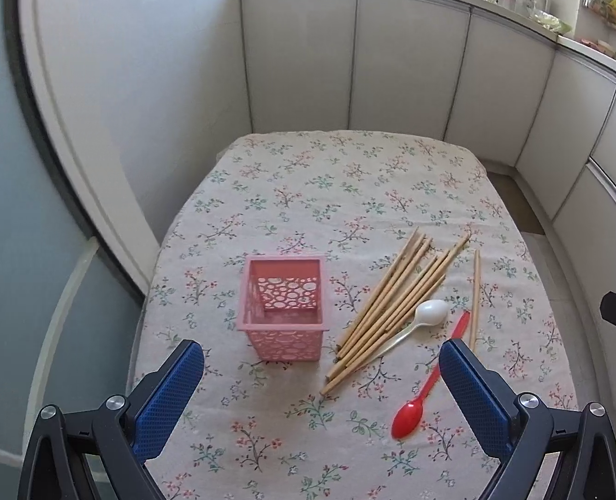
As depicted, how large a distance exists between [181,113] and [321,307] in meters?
0.604

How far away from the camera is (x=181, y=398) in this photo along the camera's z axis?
3.28 inches

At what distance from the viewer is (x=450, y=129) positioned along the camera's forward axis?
0.977 m

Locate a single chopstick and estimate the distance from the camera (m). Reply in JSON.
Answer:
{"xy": [475, 296], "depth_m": 0.340}

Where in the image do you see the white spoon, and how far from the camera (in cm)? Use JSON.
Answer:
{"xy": [418, 321], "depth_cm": 31.8}

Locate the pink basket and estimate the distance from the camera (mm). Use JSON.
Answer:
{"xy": [283, 305], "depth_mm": 331}

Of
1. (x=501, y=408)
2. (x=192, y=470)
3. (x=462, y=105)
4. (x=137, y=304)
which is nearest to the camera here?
(x=501, y=408)

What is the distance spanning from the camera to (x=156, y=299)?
337 mm

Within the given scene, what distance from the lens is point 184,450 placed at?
0.226 m

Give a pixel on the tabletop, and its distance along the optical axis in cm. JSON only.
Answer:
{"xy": [349, 185], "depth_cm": 50.3}

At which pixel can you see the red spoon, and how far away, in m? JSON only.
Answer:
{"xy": [427, 390], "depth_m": 0.270}

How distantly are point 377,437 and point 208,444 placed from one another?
0.178m

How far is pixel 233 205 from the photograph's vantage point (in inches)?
18.54

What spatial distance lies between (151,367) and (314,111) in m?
1.028

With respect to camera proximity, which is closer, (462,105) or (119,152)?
(119,152)

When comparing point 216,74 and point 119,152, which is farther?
point 216,74

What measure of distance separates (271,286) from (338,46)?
0.921m

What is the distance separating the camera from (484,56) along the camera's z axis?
707mm

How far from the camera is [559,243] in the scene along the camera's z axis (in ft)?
2.480

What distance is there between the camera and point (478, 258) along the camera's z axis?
1.252 feet

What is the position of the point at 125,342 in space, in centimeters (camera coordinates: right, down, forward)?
(-25.2, 12.3, 31.6)

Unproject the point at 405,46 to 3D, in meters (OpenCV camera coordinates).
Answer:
(0.326, -0.717, 0.764)
